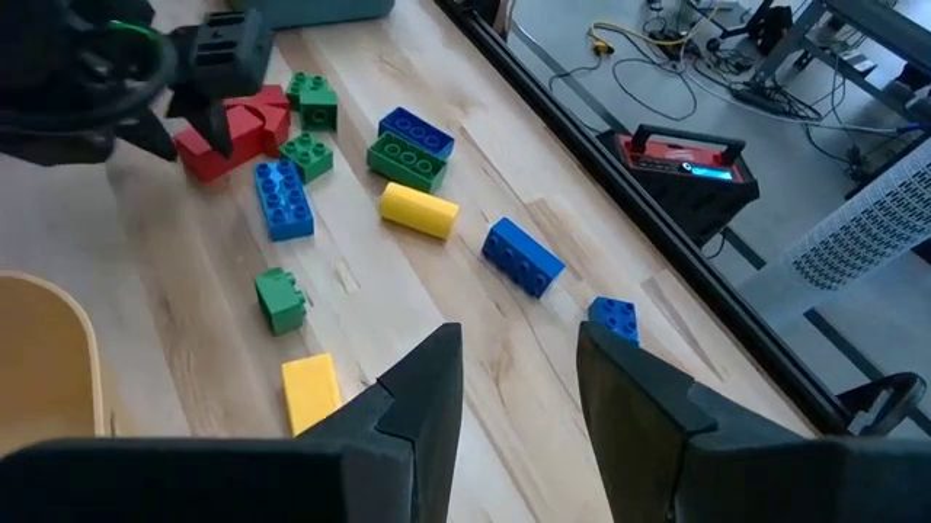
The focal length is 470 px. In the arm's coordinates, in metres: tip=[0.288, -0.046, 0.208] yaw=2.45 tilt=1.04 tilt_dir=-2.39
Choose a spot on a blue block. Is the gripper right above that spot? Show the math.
Blue block: pixel (521, 259)
Spot straight below the gripper: (412, 517)
Gap right in the image ≈ 0.067 m
Gap up in the image ≈ 0.179 m
Image right, in the arm's axes = (cos(yaw), sin(yaw)) = (cos(2.45), sin(2.45)) = (-0.770, 0.638)
Image up, in the arm's axes = (-sin(yaw), cos(yaw)) = (-0.638, -0.770)
Move = gap right × image right + gap up × image up = 0.067 × (-0.770, 0.638) + 0.179 × (-0.638, -0.770) = (-0.166, -0.095) m
New position = tip + move = (0.288, -0.046) + (-0.166, -0.095) = (0.122, -0.141) m
Distance to move = √((-0.166)² + (-0.095)²) = 0.191 m
Lined up (within 0.02 m)? 0.191 ≥ 0.02, so no
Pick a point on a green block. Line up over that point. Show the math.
Green block: pixel (280, 295)
Spot straight below the gripper: (412, 517)
Gap right in the image ≈ -0.099 m
Gap up in the image ≈ 0.117 m
Image right, in the arm's axes = (cos(yaw), sin(yaw)) = (cos(2.45), sin(2.45)) = (-0.770, 0.638)
Image up, in the arm's axes = (-sin(yaw), cos(yaw)) = (-0.638, -0.770)
Move = gap right × image right + gap up × image up = -0.099 × (-0.770, 0.638) + 0.117 × (-0.638, -0.770) = (0.002, -0.153) m
New position = tip + move = (0.288, -0.046) + (0.002, -0.153) = (0.290, -0.199) m
Distance to move = √(0.002² + (-0.153)²) = 0.153 m
Already lined up (within 0.02 m)? 0.153 ≥ 0.02, so no
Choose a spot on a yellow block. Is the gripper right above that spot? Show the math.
Yellow block: pixel (422, 211)
Spot straight below the gripper: (412, 517)
Gap right in the image ≈ -0.013 m, after correcting for the viewing angle (in raw pixels, the point is right of the landing spot)
Gap up in the image ≈ 0.214 m
Image right, in the arm's axes = (cos(yaw), sin(yaw)) = (cos(2.45), sin(2.45)) = (-0.770, 0.638)
Image up, in the arm's axes = (-sin(yaw), cos(yaw)) = (-0.638, -0.770)
Move = gap right × image right + gap up × image up = -0.013 × (-0.770, 0.638) + 0.214 × (-0.638, -0.770) = (-0.127, -0.173) m
New position = tip + move = (0.288, -0.046) + (-0.127, -0.173) = (0.161, -0.219) m
Distance to move = √((-0.127)² + (-0.173)²) = 0.215 m
Lined up (within 0.02 m)? 0.215 ≥ 0.02, so no
